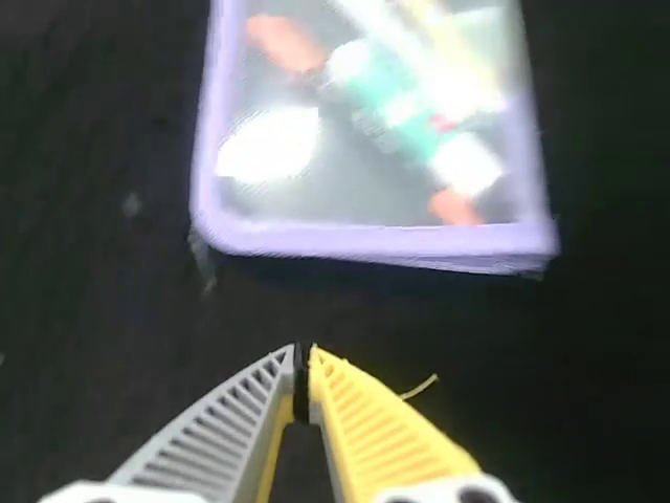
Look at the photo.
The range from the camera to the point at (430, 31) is 0.217 metres.
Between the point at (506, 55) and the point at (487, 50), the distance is 0.008 metres.
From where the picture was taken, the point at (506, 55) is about 0.211 metres away.
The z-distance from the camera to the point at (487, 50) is 0.212 metres.
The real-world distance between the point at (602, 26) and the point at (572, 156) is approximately 0.067 metres.
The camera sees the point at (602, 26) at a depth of 0.213 metres.
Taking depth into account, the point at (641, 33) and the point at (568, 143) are 0.067 metres apart.
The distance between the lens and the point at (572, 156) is 0.197 metres.
